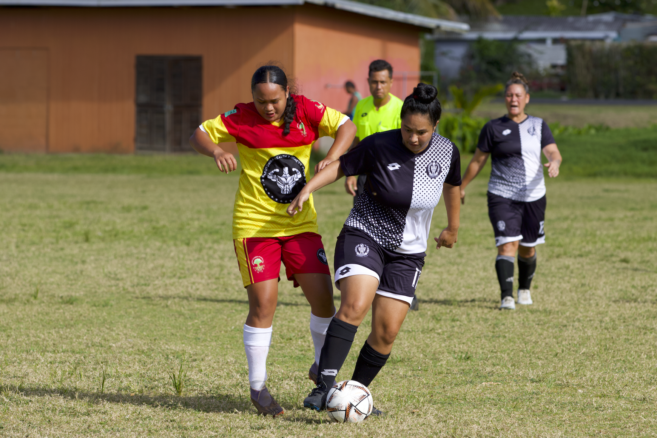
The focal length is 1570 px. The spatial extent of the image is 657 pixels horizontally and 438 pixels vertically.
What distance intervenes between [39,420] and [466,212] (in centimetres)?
1978

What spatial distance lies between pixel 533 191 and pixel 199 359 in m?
4.72

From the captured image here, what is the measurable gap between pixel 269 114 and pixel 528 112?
182 feet

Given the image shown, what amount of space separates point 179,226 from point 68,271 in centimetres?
645

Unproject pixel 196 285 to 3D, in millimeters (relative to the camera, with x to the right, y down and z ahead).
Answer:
(-1353, 681, 16078)

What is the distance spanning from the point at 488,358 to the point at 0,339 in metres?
3.66

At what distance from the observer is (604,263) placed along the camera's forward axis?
1866cm

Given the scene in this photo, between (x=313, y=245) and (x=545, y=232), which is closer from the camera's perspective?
(x=313, y=245)

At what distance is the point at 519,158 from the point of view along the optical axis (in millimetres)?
14469

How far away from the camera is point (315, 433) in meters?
8.06

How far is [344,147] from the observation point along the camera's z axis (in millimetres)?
9094

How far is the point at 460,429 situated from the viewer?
27.1ft

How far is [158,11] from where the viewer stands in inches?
1743

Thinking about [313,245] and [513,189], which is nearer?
[313,245]

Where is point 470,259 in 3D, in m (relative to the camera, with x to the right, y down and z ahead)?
(1.74, 0.50, 19.30)

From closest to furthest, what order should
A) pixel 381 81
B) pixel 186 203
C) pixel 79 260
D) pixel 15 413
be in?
1. pixel 15 413
2. pixel 381 81
3. pixel 79 260
4. pixel 186 203

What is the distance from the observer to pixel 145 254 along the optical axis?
63.3ft

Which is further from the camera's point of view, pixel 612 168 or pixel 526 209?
pixel 612 168

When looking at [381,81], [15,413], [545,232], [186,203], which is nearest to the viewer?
[15,413]

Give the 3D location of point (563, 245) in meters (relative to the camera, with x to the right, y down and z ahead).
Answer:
(3.16, 0.35, 21.16)

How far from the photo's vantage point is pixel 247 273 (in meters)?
8.74

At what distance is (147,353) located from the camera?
11219 mm

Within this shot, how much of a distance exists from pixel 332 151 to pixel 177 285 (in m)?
7.33
